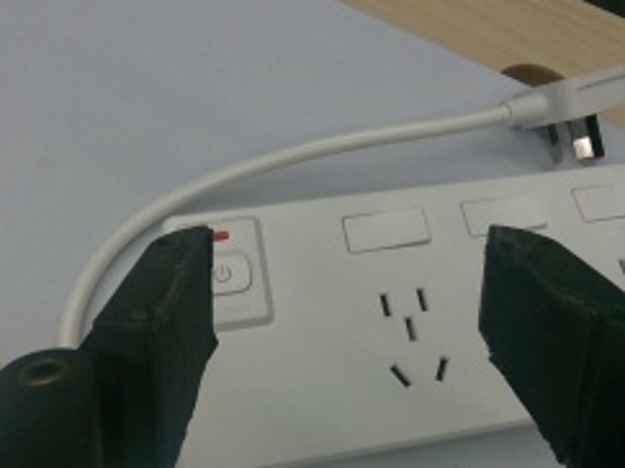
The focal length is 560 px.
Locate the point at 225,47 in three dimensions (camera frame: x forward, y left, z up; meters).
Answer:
(0.253, 0.040, 0.085)

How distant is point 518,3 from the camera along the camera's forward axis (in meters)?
0.31

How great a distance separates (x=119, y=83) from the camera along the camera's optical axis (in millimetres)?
240

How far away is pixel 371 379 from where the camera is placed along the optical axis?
175 millimetres

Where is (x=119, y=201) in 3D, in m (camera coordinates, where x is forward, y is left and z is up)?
(0.217, 0.076, 0.013)

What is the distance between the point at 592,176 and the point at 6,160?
8.96 inches

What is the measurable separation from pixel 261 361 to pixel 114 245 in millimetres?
72

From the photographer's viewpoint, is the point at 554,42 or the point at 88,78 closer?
the point at 88,78

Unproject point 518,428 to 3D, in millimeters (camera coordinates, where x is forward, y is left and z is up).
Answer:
(197, -72, -68)

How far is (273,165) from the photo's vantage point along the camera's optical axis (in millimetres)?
209

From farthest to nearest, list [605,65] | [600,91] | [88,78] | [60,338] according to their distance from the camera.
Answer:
1. [605,65]
2. [88,78]
3. [600,91]
4. [60,338]

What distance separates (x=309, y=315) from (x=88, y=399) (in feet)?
0.41

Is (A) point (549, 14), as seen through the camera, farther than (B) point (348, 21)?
Yes

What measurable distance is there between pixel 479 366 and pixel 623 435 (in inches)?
4.32

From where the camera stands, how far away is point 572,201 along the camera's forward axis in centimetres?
20.6

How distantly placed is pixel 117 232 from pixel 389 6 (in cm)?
18.9

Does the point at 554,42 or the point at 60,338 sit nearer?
the point at 60,338

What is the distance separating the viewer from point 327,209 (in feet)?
0.64

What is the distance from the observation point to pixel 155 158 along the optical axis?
0.744 feet

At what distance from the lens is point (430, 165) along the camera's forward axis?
0.24m

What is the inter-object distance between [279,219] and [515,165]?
0.11m

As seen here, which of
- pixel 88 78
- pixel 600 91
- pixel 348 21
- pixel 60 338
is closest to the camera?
pixel 60 338

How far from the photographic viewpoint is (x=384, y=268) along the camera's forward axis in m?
0.19
